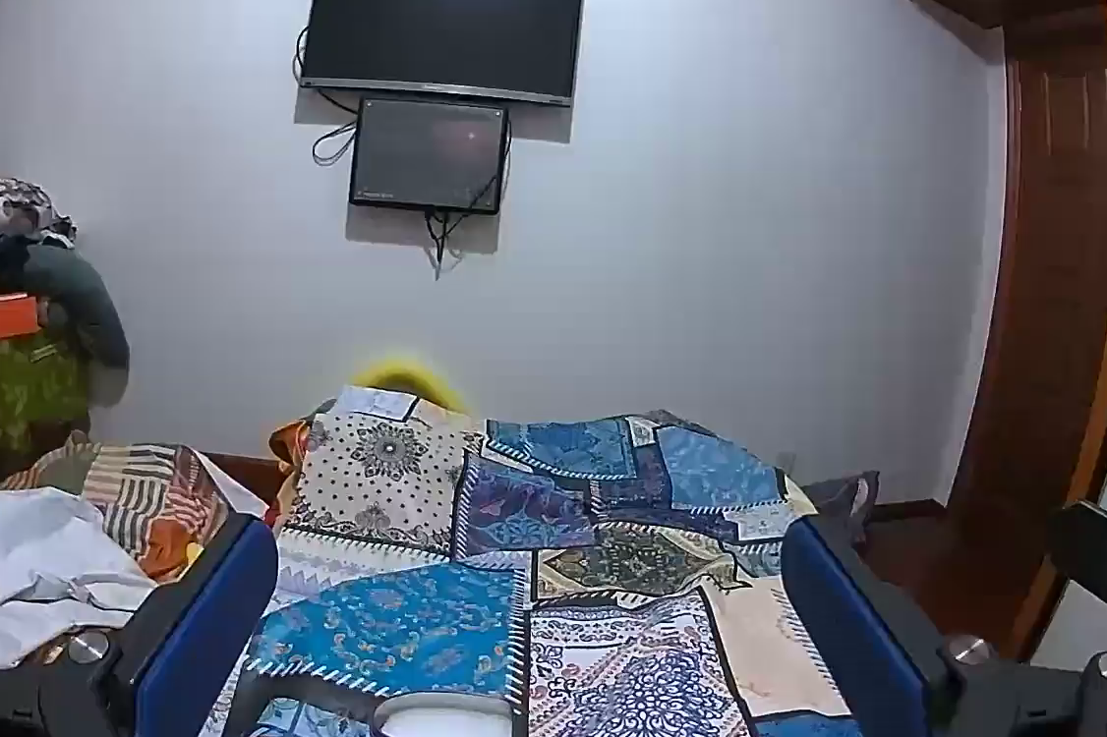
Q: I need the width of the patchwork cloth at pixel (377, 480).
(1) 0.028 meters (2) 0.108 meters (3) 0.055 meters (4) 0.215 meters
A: (4) 0.215 meters
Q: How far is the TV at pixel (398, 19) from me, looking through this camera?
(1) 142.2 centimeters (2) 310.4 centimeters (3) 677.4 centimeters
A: (1) 142.2 centimeters
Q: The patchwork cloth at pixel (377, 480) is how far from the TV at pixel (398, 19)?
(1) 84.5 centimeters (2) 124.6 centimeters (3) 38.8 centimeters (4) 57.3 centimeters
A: (2) 124.6 centimeters
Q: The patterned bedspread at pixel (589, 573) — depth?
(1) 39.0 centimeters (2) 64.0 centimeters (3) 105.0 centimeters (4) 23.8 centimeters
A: (2) 64.0 centimeters
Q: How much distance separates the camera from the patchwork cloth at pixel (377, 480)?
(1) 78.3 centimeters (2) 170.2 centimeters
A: (1) 78.3 centimeters
